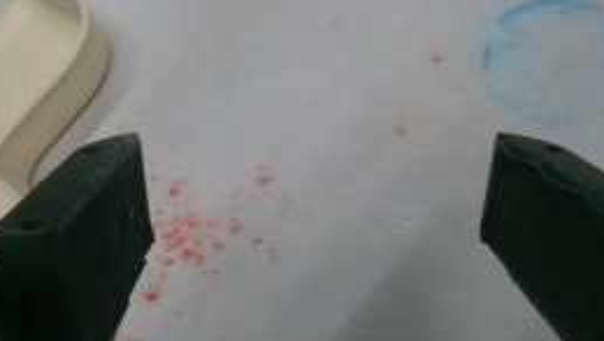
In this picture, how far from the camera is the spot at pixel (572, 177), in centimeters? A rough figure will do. That's 8 cm.
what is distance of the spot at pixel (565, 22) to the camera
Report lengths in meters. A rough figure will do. Close to 0.16 m.
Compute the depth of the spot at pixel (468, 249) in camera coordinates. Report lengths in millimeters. About 135 mm from the camera.
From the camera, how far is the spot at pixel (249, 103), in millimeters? 181 mm.
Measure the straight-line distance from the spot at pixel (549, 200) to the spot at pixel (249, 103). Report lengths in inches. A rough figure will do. They're about 5 in apart.
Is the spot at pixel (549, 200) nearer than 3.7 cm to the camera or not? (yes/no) No
